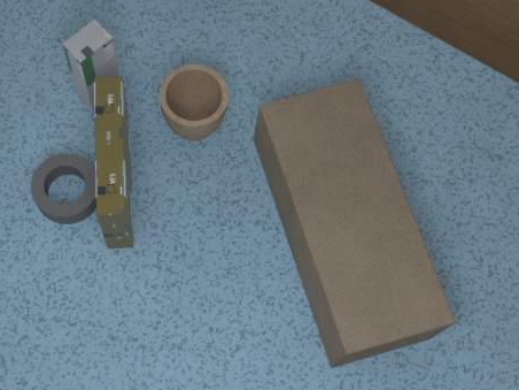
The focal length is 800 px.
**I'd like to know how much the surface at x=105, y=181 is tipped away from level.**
~0°

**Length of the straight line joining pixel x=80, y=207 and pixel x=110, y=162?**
~0.07 metres

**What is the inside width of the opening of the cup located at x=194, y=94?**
~0.04 metres

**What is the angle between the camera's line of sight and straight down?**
~21°

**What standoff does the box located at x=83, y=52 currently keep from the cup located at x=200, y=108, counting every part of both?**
~0.04 metres

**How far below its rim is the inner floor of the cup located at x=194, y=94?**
~0.05 metres

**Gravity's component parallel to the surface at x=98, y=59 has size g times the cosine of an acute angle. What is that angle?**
~0°

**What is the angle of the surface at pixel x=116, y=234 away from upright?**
~0°

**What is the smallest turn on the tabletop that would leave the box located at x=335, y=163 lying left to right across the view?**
~72°

